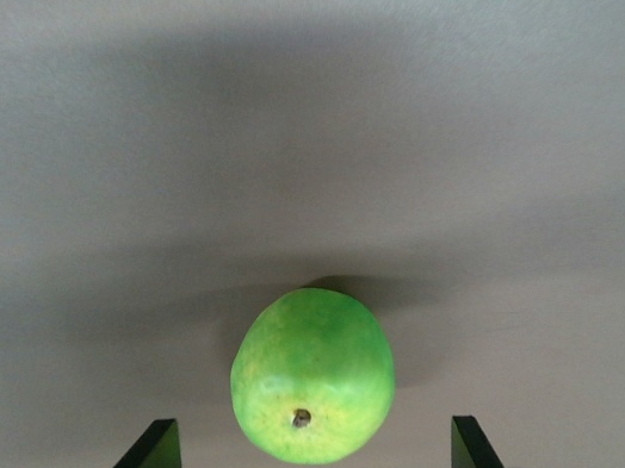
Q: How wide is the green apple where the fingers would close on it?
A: 7.6 cm
